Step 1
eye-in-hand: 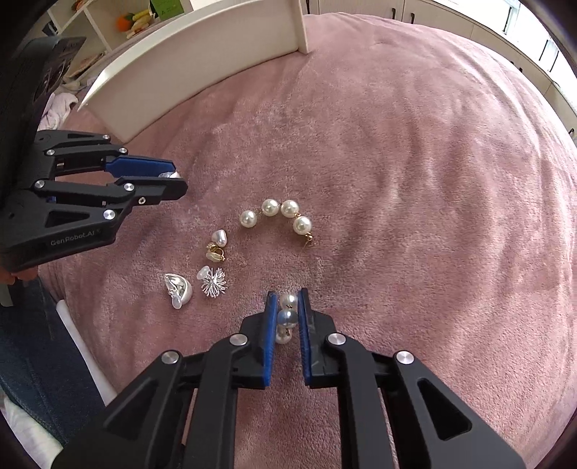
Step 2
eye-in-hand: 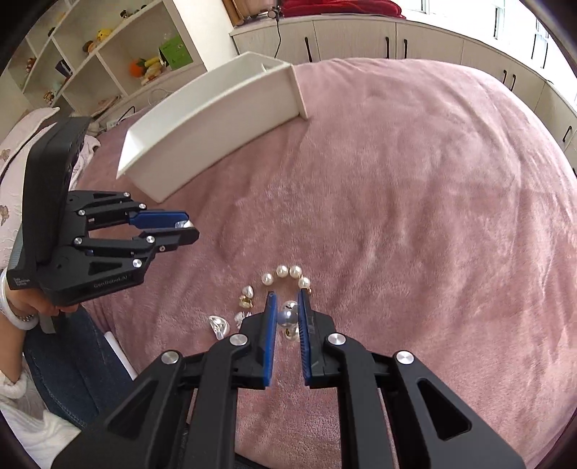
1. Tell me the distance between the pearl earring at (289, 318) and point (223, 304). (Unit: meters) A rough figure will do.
0.13 metres
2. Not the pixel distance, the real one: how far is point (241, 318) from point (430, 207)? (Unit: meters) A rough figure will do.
0.23 metres
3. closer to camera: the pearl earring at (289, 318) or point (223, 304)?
the pearl earring at (289, 318)
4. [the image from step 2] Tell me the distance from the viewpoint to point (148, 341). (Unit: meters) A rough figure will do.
0.22 metres
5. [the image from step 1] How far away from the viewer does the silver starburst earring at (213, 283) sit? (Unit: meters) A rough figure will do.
0.14 metres
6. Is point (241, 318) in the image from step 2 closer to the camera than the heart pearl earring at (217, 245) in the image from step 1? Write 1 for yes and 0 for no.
0
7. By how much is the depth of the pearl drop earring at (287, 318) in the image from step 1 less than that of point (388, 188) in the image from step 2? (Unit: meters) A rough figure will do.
0.11 metres
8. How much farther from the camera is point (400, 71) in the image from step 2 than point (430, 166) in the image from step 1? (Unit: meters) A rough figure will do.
0.18 metres
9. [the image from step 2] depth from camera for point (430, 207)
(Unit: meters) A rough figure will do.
0.20 metres
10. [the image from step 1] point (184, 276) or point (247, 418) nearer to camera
point (247, 418)
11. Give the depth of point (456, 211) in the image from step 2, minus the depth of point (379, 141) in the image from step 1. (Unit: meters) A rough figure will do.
0.04 metres
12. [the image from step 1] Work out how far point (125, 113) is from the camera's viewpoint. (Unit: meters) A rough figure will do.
0.19 metres
